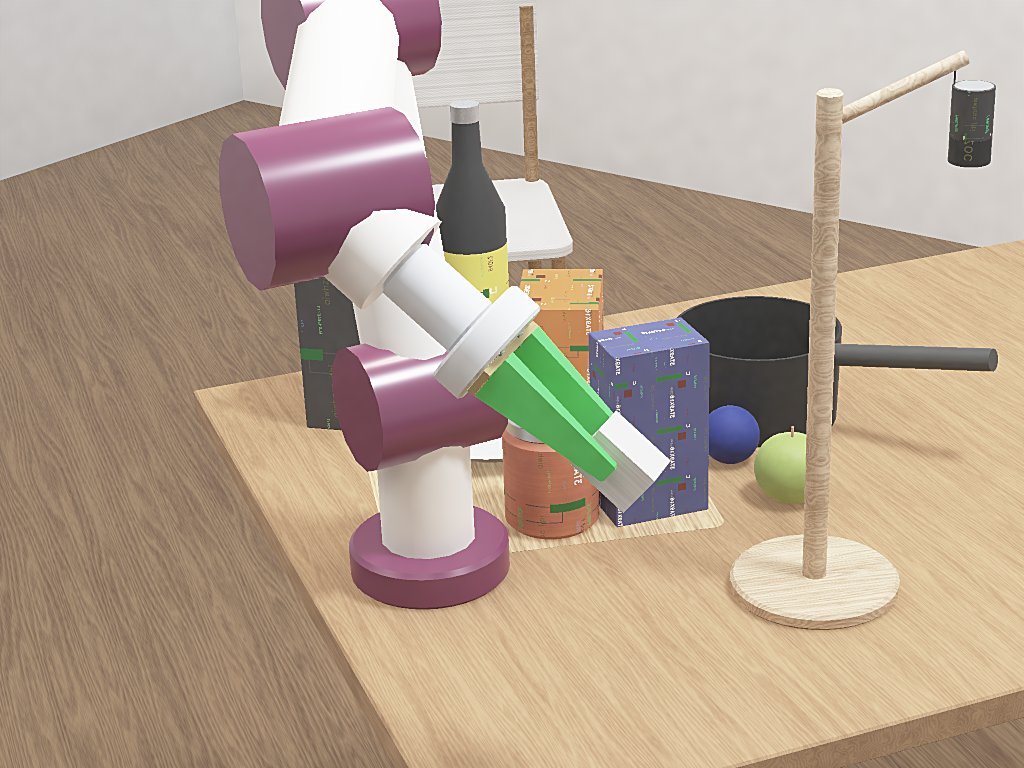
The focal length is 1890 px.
### Depth ordering question: the block at 628,460 in front of the ball at 732,434 relative to the camera? Return a boolean.
True

### 2.2 feet — is the point at 466,483 closer than that to the camera? Return a boolean.
False

### For this image, is the camera closer to the point at 699,474 or not, when compared with the battery at 971,123? Return a boolean.
False

